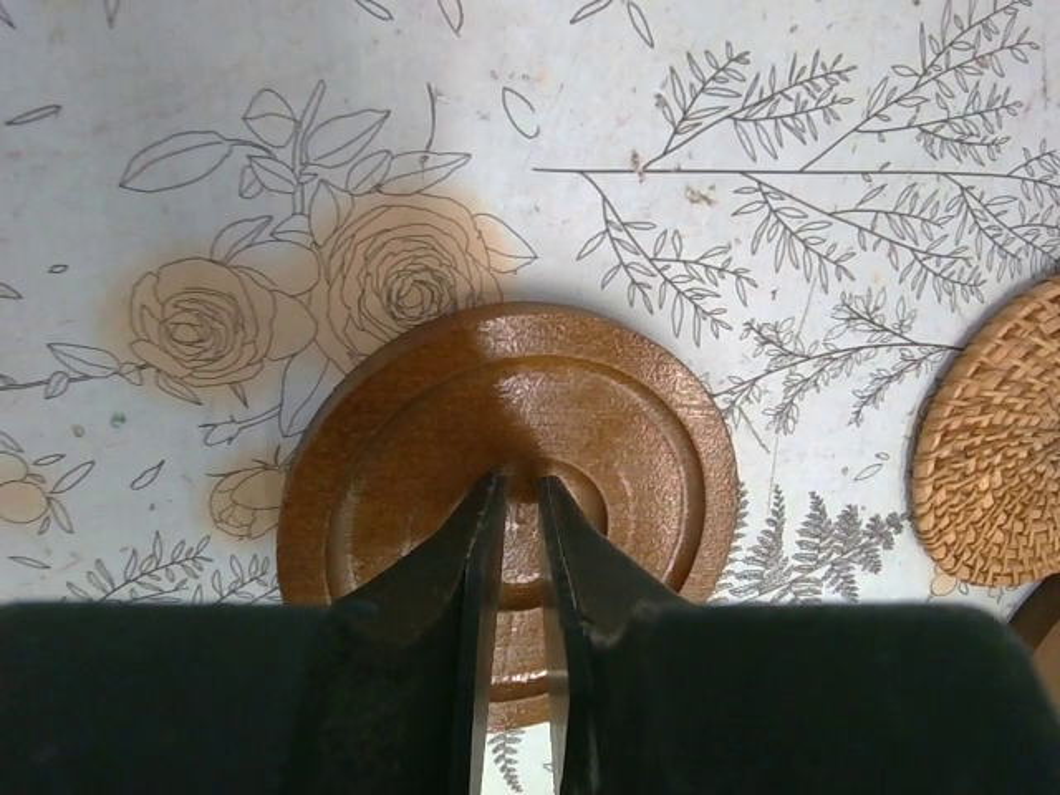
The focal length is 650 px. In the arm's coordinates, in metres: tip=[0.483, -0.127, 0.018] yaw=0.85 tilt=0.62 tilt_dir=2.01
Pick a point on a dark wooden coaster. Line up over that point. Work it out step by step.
Dark wooden coaster: at (499, 390)
Going straight down, the gripper lands at: (517, 486)
Error right in the image ≈ -0.006 m
Error up in the image ≈ 0.024 m
Image right, in the arm's axes = (cos(yaw), sin(yaw)) = (cos(0.85), sin(0.85)) = (0.660, 0.751)
Image up, in the arm's axes = (-sin(yaw), cos(yaw)) = (-0.751, 0.660)
Move = error right × image right + error up × image up = -0.006 × (0.660, 0.751) + 0.024 × (-0.751, 0.660) = (-0.022, 0.011) m
Target = tip + move = (0.483, -0.127) + (-0.022, 0.011) = (0.461, -0.116) m
Distance to move = √((-0.022)² + 0.011²) = 0.025 m
Lined up to begin with (within 0.02 m)? 0.025 ≥ 0.02, so no
